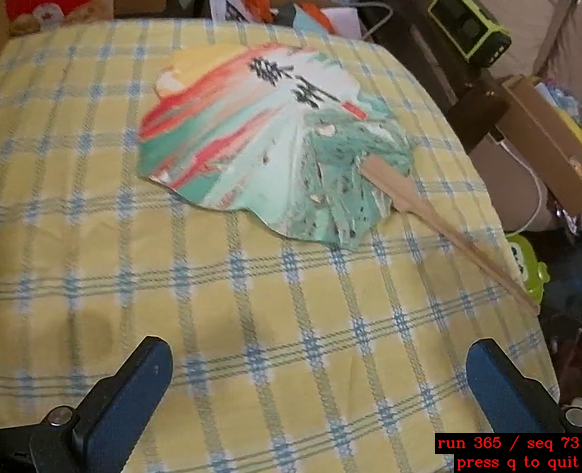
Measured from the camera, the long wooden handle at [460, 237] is 24.0 cm away.
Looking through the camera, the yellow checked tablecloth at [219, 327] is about 16.4 cm away.
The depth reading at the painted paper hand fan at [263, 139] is 21.9 cm.
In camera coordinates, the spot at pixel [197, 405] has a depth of 14.3 cm.
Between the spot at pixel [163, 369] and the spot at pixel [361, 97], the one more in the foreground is the spot at pixel [163, 369].
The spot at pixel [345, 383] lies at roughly 16.7 cm from the camera.
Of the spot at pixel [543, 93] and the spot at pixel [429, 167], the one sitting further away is the spot at pixel [543, 93].
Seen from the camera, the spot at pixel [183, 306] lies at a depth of 16.3 cm.
